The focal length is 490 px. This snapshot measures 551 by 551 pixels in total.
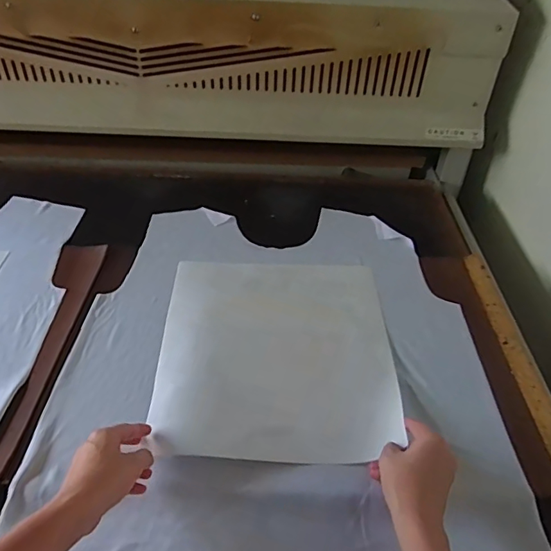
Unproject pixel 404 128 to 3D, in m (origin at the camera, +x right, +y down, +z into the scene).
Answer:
(0.273, -0.309, 1.024)

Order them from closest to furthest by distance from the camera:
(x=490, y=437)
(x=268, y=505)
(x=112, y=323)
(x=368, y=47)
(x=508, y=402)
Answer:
(x=268, y=505) < (x=490, y=437) < (x=508, y=402) < (x=112, y=323) < (x=368, y=47)

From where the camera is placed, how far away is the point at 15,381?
2.023 feet

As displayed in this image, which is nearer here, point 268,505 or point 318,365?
point 268,505

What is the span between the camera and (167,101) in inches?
39.34

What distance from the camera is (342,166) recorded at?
1136mm

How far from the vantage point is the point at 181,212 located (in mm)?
916

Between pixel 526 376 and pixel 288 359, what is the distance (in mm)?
316

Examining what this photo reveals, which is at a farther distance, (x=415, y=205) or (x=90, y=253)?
(x=415, y=205)

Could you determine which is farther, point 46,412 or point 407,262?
point 407,262

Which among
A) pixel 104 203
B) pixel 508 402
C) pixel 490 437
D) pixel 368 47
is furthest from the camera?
pixel 104 203

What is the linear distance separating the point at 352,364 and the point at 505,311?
265mm

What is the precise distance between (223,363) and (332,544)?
252 millimetres

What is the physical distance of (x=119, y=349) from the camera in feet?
2.17

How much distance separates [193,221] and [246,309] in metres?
0.25

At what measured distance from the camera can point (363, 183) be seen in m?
1.03

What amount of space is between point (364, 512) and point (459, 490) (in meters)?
0.11

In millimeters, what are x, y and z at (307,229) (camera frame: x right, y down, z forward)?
(59, -85, 901)

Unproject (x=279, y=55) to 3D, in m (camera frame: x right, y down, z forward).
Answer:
(0.008, -0.421, 0.931)

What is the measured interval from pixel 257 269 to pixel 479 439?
1.341 ft

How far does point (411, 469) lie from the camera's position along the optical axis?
1.505 feet

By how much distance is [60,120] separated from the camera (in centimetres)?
102.5

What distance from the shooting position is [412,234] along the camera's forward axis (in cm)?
89.2
